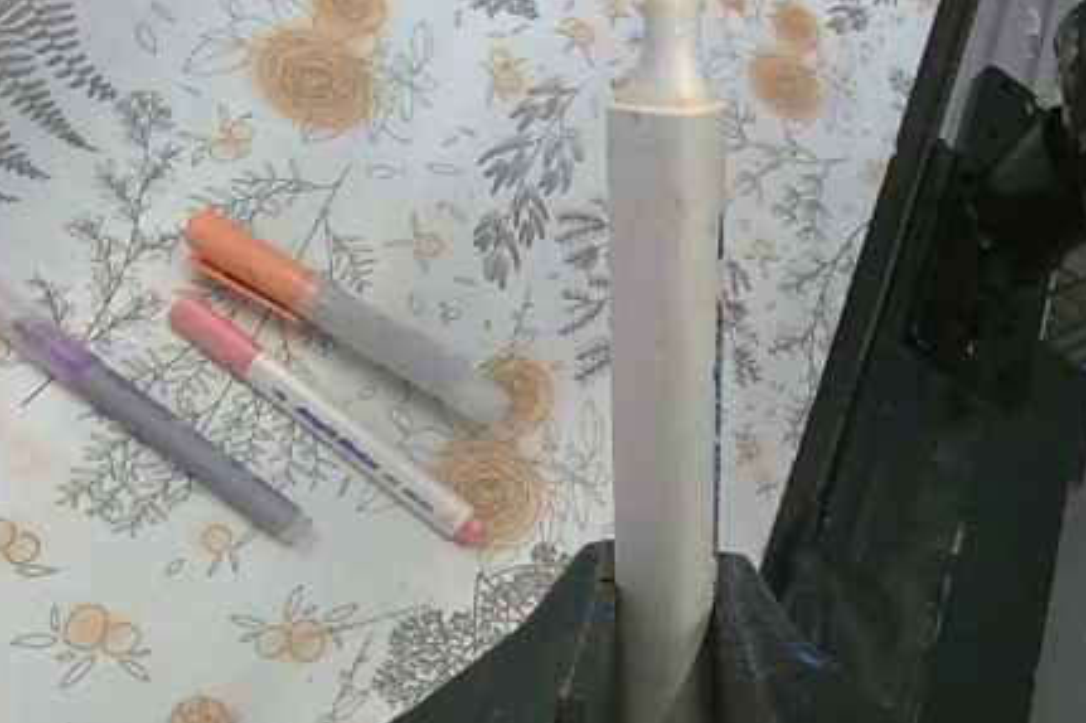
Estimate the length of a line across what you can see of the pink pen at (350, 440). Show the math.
Real size: about 12.4 cm
Endpoints: (173, 305), (479, 538)
Size in pixels = sqrt((479 - 173)^2 + (538 - 305)^2) = 385 px
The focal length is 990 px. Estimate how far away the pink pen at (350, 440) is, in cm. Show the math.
Distance from the camera = focal length * real size / size in pixels = 990 * 12.4 / 385 = 31.9 cm
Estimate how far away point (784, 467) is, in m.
0.406
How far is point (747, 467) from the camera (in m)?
0.398
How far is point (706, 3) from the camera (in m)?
0.473
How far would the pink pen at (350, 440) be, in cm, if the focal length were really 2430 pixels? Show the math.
Distance from the camera = focal length * real size / size in pixels = 2430 * 12.4 / 385 = 78.3 cm
